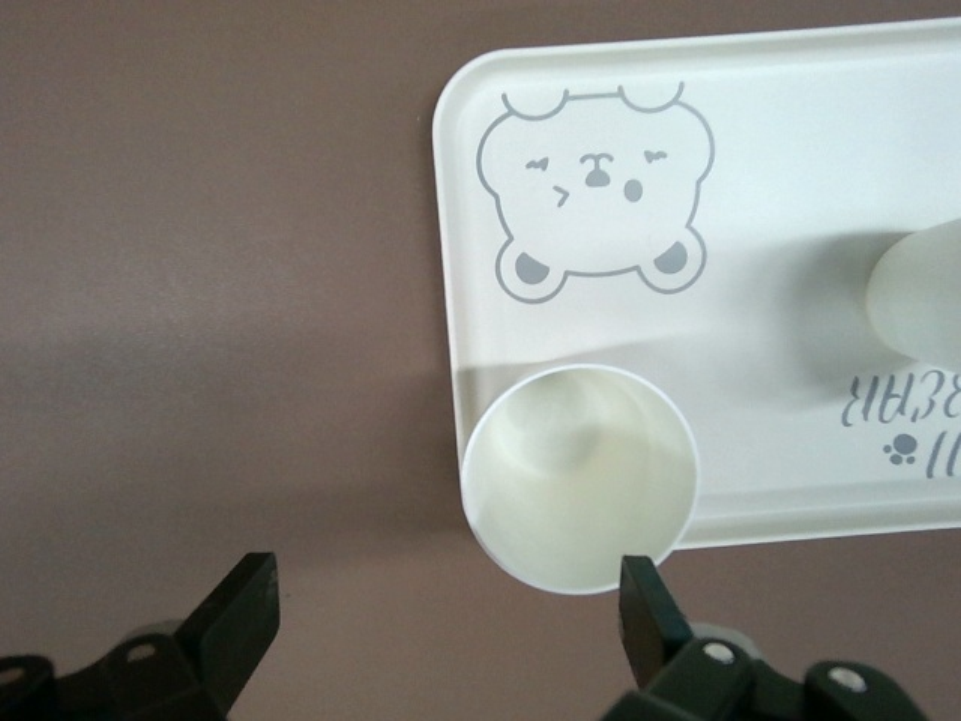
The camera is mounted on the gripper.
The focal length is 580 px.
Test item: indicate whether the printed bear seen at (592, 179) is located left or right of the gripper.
right
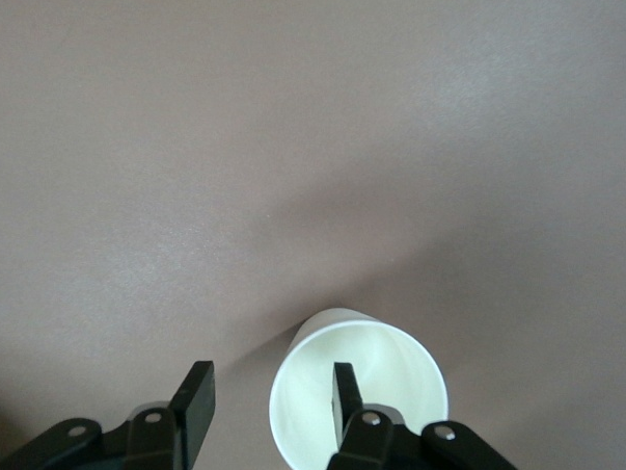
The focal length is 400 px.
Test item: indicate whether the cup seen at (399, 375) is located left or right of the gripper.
right
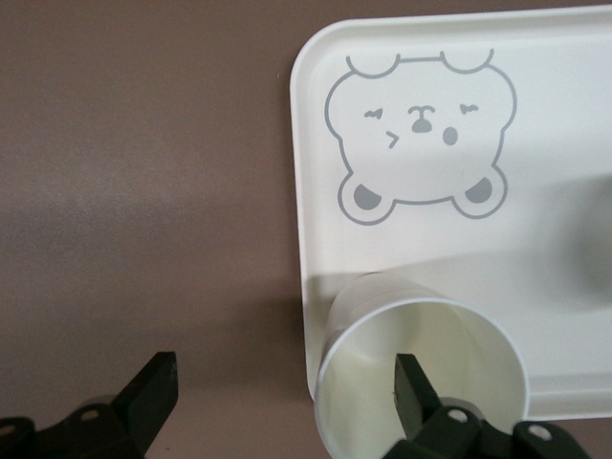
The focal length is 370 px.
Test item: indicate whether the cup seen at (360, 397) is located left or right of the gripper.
right
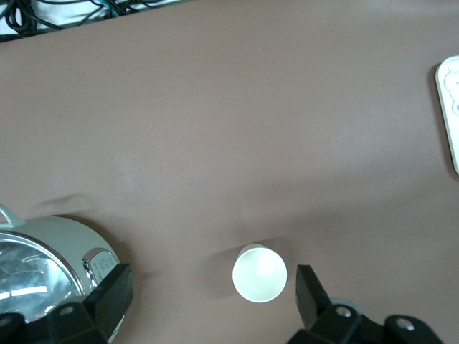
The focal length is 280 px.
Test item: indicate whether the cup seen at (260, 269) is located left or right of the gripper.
right
